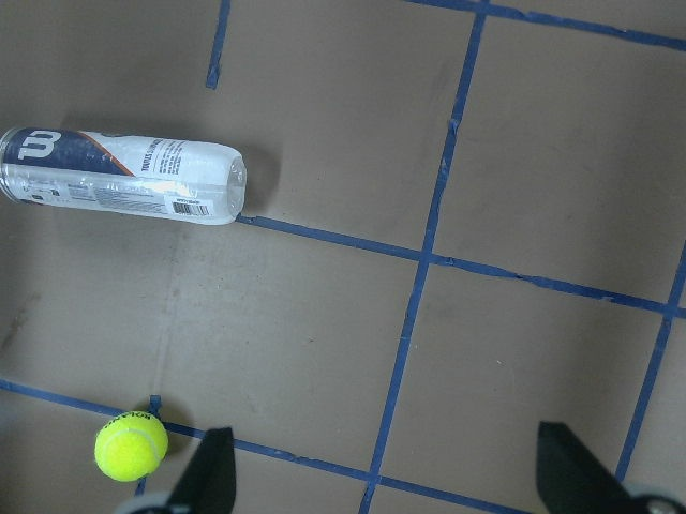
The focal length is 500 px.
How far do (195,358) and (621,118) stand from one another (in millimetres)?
481

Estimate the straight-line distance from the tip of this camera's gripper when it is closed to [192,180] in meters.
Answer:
0.330

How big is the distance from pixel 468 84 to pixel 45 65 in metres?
0.428

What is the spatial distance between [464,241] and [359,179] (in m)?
0.119

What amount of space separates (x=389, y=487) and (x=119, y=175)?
40.7cm

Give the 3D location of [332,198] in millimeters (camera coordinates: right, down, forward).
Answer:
(-16, -55, 492)

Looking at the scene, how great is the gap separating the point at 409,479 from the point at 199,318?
27.6 centimetres

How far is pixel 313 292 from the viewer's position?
0.504m

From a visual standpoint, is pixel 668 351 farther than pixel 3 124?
No

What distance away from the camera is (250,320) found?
0.514 metres

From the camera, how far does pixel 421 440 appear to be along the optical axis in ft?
1.671

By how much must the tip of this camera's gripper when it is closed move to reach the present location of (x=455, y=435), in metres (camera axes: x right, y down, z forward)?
(0.097, 0.126, 0.346)

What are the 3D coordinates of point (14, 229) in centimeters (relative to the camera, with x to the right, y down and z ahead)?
(-35.9, -2.6, 52.9)

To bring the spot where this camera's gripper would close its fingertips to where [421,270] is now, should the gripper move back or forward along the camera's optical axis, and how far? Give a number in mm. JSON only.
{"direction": "forward", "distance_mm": 331}

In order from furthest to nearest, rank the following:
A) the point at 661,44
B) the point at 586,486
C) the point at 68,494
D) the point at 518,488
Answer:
the point at 68,494
the point at 518,488
the point at 661,44
the point at 586,486

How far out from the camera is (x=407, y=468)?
1.687ft

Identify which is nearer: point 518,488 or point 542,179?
point 542,179

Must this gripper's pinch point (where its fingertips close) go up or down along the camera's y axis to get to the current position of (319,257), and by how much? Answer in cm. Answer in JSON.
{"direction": "up", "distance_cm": 5.6}

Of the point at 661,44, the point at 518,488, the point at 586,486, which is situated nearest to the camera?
the point at 586,486

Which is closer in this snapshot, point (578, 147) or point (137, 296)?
point (578, 147)

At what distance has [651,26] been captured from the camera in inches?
17.57

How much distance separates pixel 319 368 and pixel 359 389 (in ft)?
0.150

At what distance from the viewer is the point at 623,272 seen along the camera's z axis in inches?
18.59

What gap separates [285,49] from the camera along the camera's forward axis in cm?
48.1

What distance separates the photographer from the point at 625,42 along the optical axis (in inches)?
17.71

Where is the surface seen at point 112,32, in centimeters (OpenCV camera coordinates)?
(-23.9, -22.3, 49.6)

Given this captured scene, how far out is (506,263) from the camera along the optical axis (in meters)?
0.482
